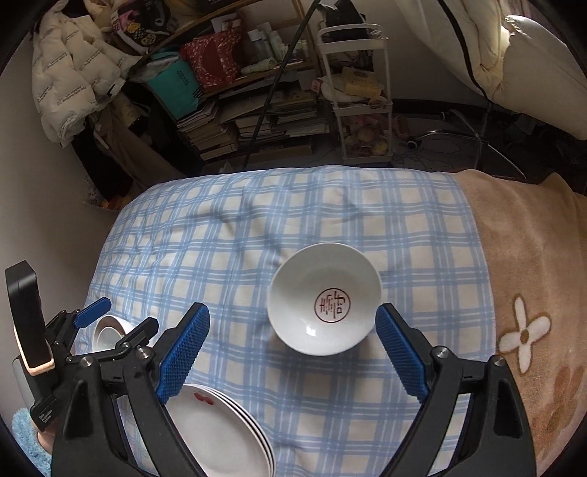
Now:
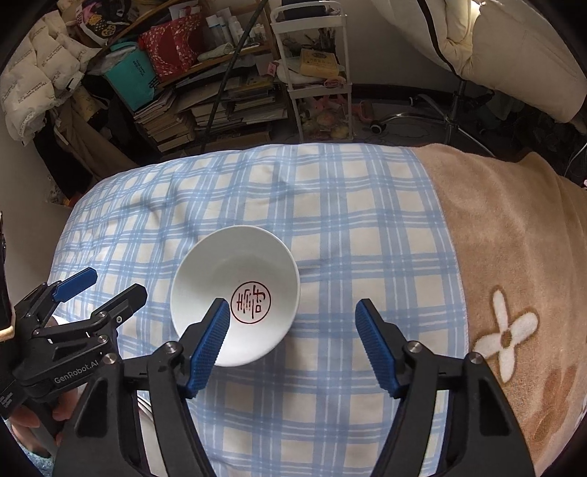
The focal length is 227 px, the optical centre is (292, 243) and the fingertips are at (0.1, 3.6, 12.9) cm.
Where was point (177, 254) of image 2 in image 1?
[260, 264]
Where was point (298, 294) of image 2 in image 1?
[380, 300]
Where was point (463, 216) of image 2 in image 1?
[494, 236]
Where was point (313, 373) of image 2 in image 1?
[382, 361]
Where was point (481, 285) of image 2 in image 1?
[506, 293]
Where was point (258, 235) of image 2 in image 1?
[346, 251]
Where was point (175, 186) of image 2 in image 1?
[249, 201]
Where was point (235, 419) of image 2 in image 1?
[311, 405]
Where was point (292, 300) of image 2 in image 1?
[373, 304]
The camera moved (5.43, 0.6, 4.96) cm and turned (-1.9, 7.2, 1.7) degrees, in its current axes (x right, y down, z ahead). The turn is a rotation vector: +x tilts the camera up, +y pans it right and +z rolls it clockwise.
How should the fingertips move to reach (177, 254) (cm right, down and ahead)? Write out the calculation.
In image 1: (260, 264)
Lens distortion: too large to triangulate
Estimated depth ~ 23.7 cm
Right of the camera ~ -13.3 cm
Down from the camera ~ 1.2 cm
Offset = (right, down, depth) - fingertips = (-13.3, 1.2, 23.7) - (0.1, 3.6, 12.9) = (-13.4, -2.4, 10.8) cm
Between the fingers? no
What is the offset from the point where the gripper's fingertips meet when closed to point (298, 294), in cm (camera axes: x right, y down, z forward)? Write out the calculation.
In image 1: (380, 300)
Lens distortion: too large to triangulate
Estimated depth ~ 15.1 cm
Right of the camera = (x - centre x) * depth / focal length = (298 - 292) * 15.1 / 227 = 0.4 cm
Down from the camera = (y - centre y) * depth / focal length = (294 - 243) * 15.1 / 227 = 3.4 cm
Offset = (right, down, depth) - fingertips = (0.4, 3.4, 15.1) - (0.1, 3.6, 12.9) = (0.3, -0.2, 2.2) cm
Between the fingers? no
